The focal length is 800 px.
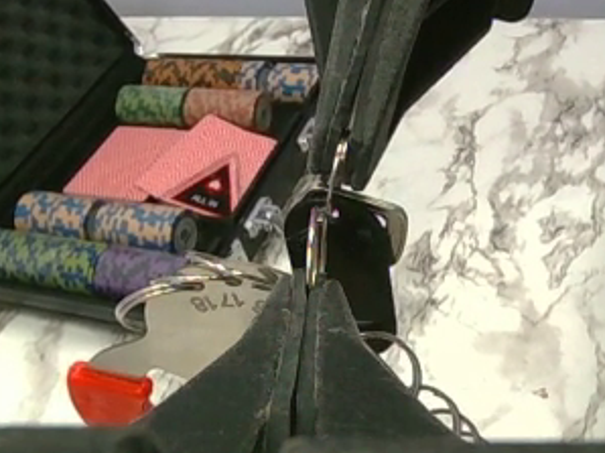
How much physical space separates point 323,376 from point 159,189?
54.0 centimetres

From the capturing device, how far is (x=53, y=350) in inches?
22.15

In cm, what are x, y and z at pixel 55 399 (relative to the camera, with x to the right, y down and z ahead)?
(-16.0, 11.2, 52.9)

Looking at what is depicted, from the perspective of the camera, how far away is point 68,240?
57.5cm

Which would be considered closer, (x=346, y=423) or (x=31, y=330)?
(x=346, y=423)

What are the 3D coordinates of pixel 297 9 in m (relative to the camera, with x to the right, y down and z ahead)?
(-0.005, -0.245, 0.891)

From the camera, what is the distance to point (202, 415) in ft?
0.284

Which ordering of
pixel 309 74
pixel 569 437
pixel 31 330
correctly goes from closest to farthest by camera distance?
1. pixel 569 437
2. pixel 31 330
3. pixel 309 74

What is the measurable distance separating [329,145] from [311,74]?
525 mm

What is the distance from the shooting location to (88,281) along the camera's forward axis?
0.548 m

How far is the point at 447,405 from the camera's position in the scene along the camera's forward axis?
454 millimetres

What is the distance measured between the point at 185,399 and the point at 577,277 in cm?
45.3

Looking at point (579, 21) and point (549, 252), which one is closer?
point (549, 252)

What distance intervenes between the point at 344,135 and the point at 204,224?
1.427ft

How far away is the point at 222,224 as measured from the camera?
0.579 m

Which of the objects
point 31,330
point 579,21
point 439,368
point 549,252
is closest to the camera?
point 439,368

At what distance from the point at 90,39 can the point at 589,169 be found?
1.513 feet

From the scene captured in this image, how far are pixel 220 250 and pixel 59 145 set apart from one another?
0.750ft

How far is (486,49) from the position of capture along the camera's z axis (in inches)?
28.15

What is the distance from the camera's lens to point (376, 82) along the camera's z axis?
0.508 feet

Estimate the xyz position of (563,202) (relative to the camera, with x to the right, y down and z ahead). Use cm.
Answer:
(18.5, -1.7, 55.5)

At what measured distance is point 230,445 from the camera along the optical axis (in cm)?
7.7
